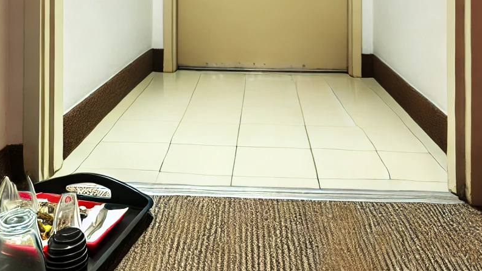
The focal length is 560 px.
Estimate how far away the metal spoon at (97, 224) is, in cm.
110.2
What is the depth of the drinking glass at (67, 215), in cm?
106.1
